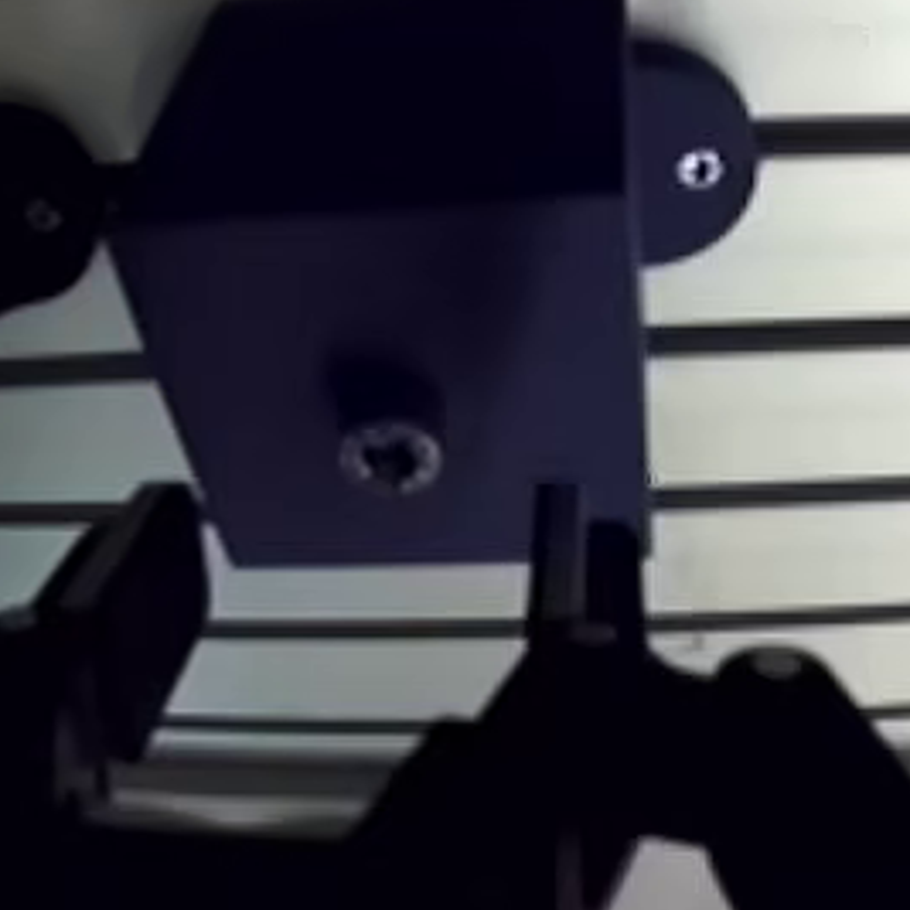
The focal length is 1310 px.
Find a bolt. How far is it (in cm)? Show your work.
Pixel: (390, 451)
Edge pixels: (339, 458), (441, 458)
Size in pixels = 441 - 339 = 102 px
True size: about 1.6 cm
Distance from the camera = focal length * true size / size in pixels = 1310 * 1.6 / 102 = 20.5 cm
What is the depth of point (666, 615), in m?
0.347
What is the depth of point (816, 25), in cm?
22.5
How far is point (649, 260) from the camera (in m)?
0.246
